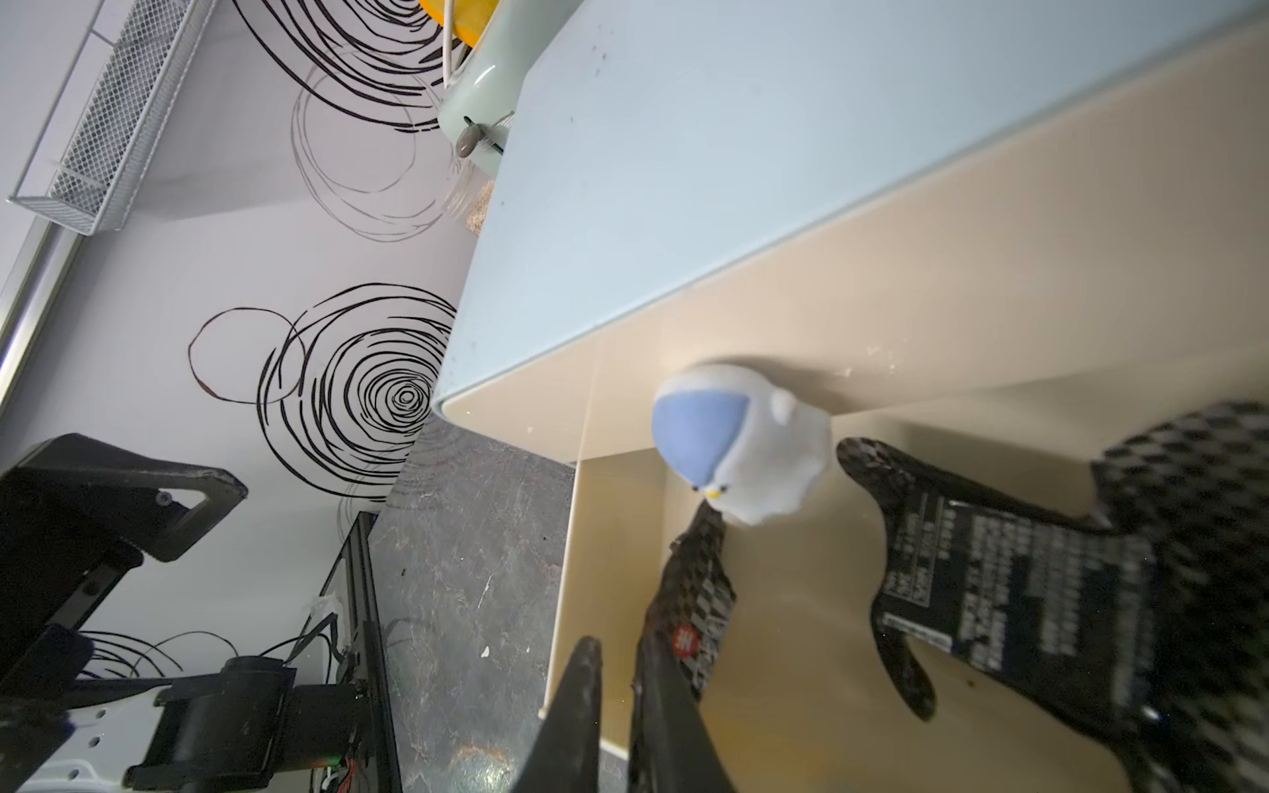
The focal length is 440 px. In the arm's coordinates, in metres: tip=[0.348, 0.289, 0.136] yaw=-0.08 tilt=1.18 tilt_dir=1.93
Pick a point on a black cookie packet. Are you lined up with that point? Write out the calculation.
Black cookie packet: at (1108, 609)
Where the gripper would land if it went straight down: (694, 652)
Gap right in the image ~ 0.076 m
Gap up in the image ~ 0.005 m
Image right, in the arm's axes = (cos(yaw), sin(yaw)) = (cos(-0.08), sin(-0.08)) = (0.997, -0.080)
Image up, in the arm's axes = (-sin(yaw), cos(yaw)) = (0.080, 0.997)
Move = gap right * image right + gap up * image up = 0.076 * (0.997, -0.080) + 0.005 * (0.080, 0.997) = (0.076, -0.001) m
New position = tip + move = (0.348, 0.289) + (0.076, -0.001) = (0.424, 0.288) m
Length of the move = sqrt(0.076**2 + (-0.001)**2) = 0.076 m
Lined up (within 0.02 m)? 0.076 >= 0.02, so no
